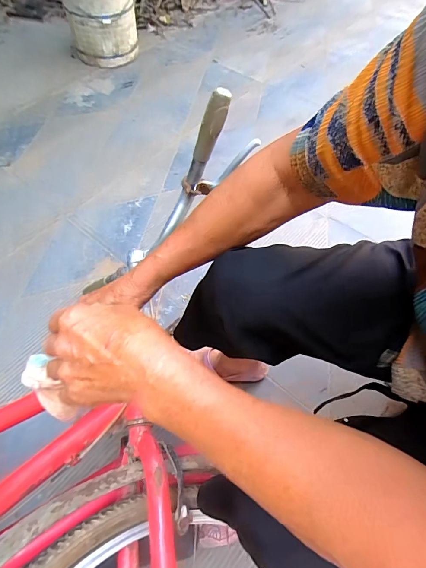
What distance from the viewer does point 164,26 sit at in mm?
1588

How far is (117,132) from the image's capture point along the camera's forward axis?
46.89 inches

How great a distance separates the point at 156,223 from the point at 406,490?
87.9 cm

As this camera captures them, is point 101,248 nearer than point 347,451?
No

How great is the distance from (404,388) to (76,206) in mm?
952

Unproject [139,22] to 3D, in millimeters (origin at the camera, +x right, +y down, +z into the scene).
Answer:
(-355, -1266, 1624)

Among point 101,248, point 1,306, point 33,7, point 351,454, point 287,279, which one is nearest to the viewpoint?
point 351,454

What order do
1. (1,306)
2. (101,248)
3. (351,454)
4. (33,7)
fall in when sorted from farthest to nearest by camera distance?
(33,7) > (101,248) > (1,306) > (351,454)

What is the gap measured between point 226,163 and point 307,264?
2.826ft

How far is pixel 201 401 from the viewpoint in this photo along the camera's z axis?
0.221m

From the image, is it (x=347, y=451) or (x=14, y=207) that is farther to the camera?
(x=14, y=207)

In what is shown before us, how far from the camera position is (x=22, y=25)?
1.557m

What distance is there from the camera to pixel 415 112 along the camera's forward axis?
0.632 ft

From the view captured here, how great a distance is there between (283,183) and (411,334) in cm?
20.8

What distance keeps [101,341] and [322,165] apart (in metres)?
0.218

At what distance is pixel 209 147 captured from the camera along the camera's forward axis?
0.479 meters

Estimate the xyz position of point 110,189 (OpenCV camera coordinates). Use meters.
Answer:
(-0.319, -0.292, 1.051)

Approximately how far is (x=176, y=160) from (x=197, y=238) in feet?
2.742

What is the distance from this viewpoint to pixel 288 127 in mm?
1299

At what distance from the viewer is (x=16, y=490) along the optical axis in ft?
1.417

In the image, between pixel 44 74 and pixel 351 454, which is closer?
pixel 351 454

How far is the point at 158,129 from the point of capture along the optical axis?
4.021 feet

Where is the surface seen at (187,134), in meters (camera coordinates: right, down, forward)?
(-0.092, -0.536, 1.211)
